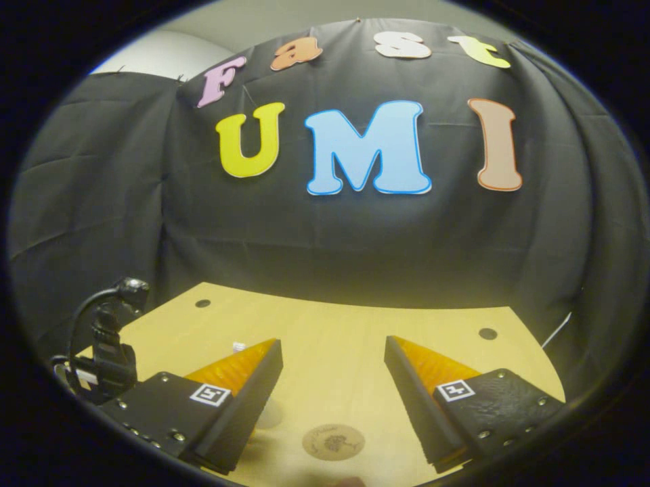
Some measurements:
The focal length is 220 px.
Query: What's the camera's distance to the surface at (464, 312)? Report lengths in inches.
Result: 19.6 in
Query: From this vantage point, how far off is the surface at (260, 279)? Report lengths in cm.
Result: 78.6 cm
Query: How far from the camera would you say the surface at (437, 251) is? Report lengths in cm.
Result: 52.7 cm
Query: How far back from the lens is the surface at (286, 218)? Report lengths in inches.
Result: 27.9 in
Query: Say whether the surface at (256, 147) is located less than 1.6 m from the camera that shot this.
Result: yes
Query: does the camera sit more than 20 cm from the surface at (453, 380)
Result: no
